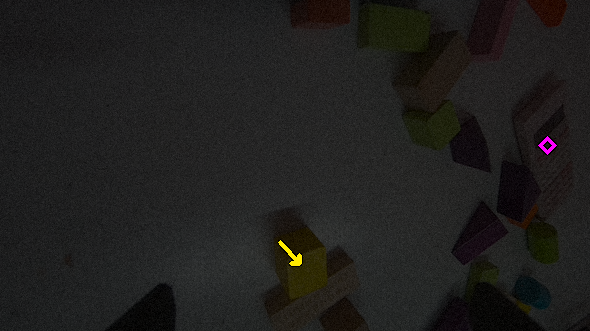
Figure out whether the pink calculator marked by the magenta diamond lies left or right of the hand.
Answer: right
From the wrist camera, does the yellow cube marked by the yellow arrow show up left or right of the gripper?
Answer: left
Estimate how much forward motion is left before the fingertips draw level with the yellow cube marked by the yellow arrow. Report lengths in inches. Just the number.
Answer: 3.2
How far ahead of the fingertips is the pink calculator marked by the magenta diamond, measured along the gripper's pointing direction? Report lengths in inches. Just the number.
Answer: 9.4
